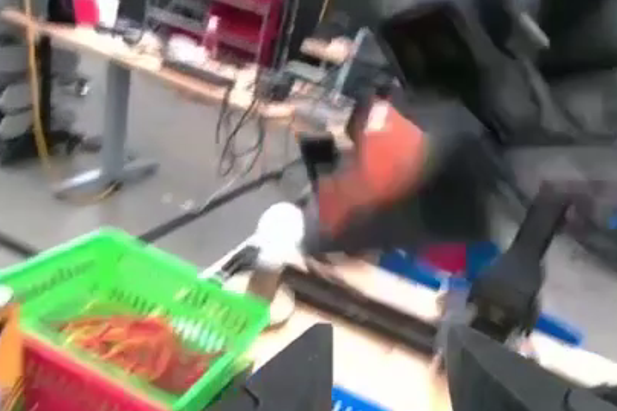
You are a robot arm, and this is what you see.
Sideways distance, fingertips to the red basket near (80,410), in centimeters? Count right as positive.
-15.3

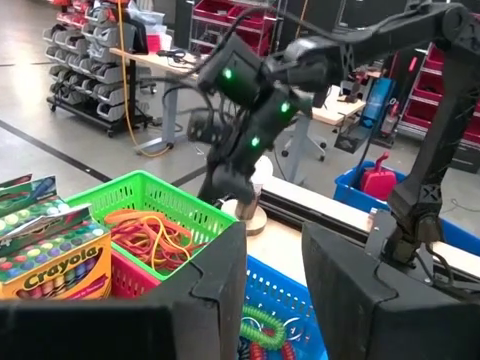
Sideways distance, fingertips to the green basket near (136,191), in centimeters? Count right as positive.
-14.7

